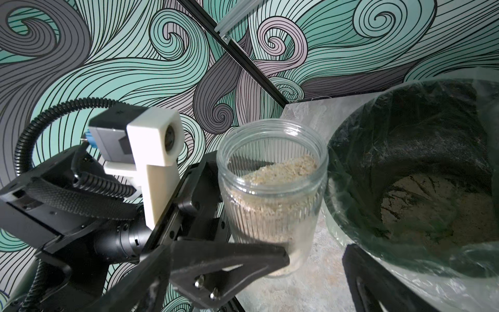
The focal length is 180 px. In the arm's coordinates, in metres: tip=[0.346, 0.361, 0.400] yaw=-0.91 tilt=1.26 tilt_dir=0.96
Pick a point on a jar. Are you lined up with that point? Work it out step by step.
Jar: at (273, 212)
Spot straight below the gripper: (290, 263)
Offset right in the image ~ 0.008 m, after correcting for the viewing angle (in raw pixels, the point is left of the landing spot)
Offset up in the image ~ 0.022 m
Image right, in the arm's axes = (cos(yaw), sin(yaw)) = (cos(-0.91), sin(-0.91)) = (0.614, -0.790)
Image up, in the arm's axes = (-sin(yaw), cos(yaw)) = (0.790, 0.614)
Move = offset right * image right + offset up * image up = 0.008 * (0.614, -0.790) + 0.022 * (0.790, 0.614) = (0.022, 0.007) m
Goal = tip + move = (0.346, 0.361) + (0.022, 0.007) = (0.368, 0.368) m
Distance to move = sqrt(0.022**2 + 0.007**2) = 0.023 m
Lined up (within 0.02 m)? 0.023 >= 0.02, so no
